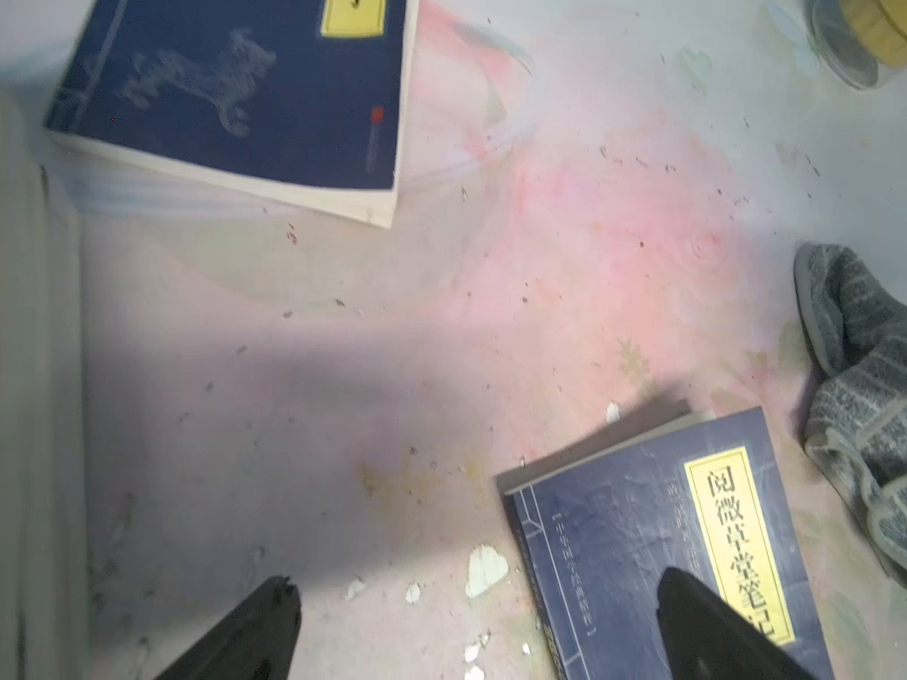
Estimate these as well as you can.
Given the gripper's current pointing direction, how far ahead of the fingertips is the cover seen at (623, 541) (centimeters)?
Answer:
5.8 cm.
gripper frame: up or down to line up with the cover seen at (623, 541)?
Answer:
Down.
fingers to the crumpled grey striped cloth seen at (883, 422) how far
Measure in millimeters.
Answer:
274 mm.
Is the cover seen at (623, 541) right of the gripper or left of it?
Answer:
Right.
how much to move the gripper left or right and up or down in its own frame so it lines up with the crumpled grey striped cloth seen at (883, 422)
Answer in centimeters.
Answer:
Right: 24.0 cm / down: 4.3 cm.
